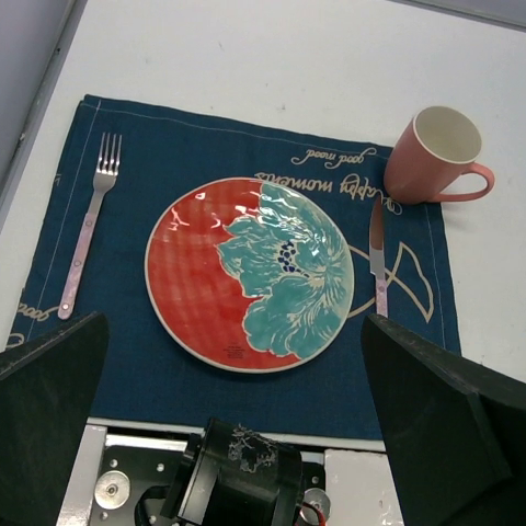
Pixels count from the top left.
The arm sets a ruler down so it separates the pinkish handle at (x=66, y=306) from the mug at (x=434, y=163). Which side of the ruler is the pinkish handle at (x=66, y=306) on in the image, left or right? Left.
If told to leave out the wider object, which of the plate at (x=249, y=263) or the mug at (x=434, y=163) would you keep? The mug.
After rotating the image 360 degrees, does the pinkish handle at (x=66, y=306) appear to the left of the mug at (x=434, y=163)? Yes.
If a camera held a short fixed distance away must tile images to capture a whole object, which of the plate at (x=249, y=263) or the mug at (x=434, y=163) would need fewer tiles? The mug.
